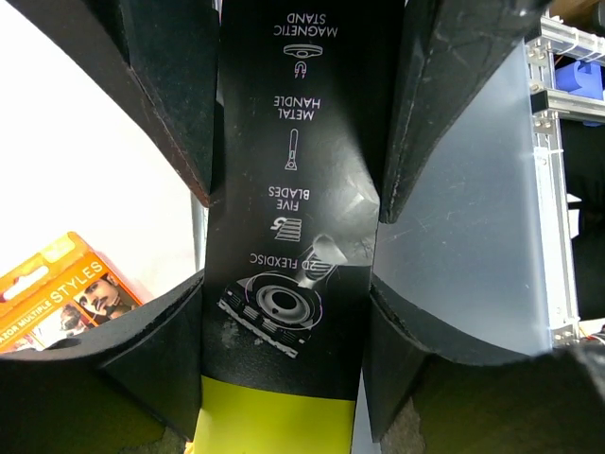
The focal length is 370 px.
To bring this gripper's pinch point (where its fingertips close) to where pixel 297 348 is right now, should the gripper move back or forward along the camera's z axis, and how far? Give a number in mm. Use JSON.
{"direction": "back", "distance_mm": 32}

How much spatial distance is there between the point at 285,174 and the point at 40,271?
249 millimetres

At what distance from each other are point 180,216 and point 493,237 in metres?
0.479

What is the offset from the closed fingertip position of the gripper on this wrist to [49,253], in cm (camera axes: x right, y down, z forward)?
(-18.5, 0.0, 12.9)

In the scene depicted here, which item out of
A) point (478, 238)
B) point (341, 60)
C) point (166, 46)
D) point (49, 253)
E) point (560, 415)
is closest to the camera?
point (560, 415)

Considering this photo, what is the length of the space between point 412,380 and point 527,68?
738 millimetres

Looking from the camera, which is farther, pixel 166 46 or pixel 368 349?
pixel 368 349

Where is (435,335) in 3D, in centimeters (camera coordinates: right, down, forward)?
(3.0, 2.3, 8.1)

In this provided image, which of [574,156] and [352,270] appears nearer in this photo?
[352,270]

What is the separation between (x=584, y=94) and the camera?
73.0 centimetres

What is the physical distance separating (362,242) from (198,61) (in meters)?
0.070

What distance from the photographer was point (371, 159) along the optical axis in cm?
10.9

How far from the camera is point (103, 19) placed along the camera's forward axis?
0.068 metres

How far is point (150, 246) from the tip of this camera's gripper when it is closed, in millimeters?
210

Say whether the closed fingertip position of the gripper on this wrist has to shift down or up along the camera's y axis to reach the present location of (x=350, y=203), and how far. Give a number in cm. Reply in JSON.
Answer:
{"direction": "up", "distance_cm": 2.5}

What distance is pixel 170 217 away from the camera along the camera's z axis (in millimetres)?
328

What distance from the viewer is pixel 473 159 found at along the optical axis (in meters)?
0.529

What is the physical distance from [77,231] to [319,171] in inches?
10.21

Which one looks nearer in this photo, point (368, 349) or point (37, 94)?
point (368, 349)

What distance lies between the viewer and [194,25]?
0.325ft

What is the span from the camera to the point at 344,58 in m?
0.107

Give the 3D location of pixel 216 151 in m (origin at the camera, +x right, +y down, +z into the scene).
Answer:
(-0.026, -0.025, 0.117)

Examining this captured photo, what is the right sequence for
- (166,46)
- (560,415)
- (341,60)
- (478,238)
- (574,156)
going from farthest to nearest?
(574,156)
(478,238)
(341,60)
(166,46)
(560,415)

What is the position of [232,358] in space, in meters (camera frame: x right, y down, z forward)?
(-0.022, 0.041, 0.120)

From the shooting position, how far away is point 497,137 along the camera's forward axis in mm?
560

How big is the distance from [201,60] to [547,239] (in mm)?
744

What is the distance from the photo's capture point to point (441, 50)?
6.6cm
